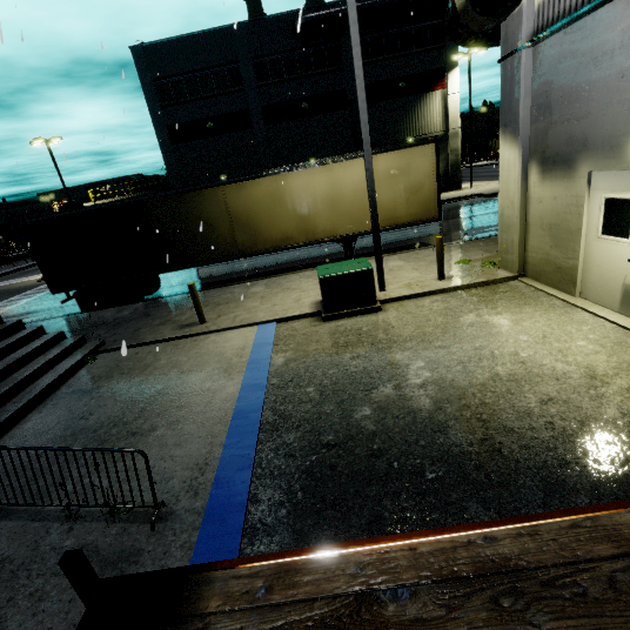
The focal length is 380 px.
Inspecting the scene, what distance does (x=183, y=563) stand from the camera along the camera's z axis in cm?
364

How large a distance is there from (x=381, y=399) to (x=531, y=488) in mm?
2417

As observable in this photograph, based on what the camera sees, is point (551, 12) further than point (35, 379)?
No

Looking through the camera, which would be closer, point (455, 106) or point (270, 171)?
point (270, 171)

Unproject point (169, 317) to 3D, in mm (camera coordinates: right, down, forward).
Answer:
(-4667, 122, 12001)

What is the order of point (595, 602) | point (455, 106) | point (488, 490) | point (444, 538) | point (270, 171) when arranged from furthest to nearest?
point (455, 106), point (270, 171), point (488, 490), point (444, 538), point (595, 602)

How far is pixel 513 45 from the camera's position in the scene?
875cm

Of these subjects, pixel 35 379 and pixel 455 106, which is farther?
pixel 455 106

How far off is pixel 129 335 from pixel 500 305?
997 cm

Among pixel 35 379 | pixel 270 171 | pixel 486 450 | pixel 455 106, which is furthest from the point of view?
pixel 455 106

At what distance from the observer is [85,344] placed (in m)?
10.4

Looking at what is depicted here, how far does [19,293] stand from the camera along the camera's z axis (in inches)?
1011

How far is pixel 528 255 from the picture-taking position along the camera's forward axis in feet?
31.8

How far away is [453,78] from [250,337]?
32096 mm

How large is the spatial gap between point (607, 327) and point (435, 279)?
4.58m

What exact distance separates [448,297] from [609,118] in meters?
4.44

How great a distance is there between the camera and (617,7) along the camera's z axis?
247 inches

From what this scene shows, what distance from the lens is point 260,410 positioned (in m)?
6.09

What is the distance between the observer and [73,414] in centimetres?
711

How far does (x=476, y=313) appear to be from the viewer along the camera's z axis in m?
8.44

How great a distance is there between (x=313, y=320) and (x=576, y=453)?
6.55 meters

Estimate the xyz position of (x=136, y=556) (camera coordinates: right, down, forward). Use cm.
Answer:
(-188, 256, 378)

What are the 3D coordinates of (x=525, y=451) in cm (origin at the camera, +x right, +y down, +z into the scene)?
(247, 161, 436)
